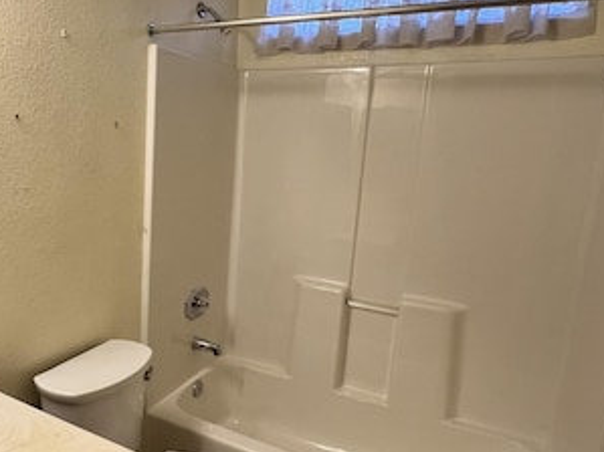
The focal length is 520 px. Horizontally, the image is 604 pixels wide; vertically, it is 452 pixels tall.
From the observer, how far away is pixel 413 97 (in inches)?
89.1

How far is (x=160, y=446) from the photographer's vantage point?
6.27ft

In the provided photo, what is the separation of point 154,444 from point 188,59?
1503mm

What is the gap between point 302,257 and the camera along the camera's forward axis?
8.07 ft

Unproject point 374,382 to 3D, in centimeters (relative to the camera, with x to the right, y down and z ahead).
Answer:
(28, 70, 241)

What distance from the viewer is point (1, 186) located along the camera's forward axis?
1223mm

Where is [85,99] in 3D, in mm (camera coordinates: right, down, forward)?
(-664, -385, 1481)

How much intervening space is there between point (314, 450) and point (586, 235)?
1.38 meters

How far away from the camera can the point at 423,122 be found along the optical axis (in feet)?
7.43

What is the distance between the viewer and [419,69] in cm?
224

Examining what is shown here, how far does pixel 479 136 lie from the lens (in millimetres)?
2229

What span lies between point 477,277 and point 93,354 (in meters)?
1.53

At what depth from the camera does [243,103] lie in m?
2.45

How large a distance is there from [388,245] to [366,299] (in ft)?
0.86

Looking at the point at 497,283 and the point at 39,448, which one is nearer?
the point at 39,448

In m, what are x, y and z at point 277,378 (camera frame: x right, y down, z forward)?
(-0.14, 0.73, 2.50)

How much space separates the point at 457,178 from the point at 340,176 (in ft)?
1.49

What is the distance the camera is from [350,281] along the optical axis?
241 cm

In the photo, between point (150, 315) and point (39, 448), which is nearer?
point (39, 448)

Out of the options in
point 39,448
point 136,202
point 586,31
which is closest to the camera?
point 39,448

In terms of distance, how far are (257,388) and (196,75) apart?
58.4 inches

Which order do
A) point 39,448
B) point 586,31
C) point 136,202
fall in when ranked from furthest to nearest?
1. point 586,31
2. point 136,202
3. point 39,448
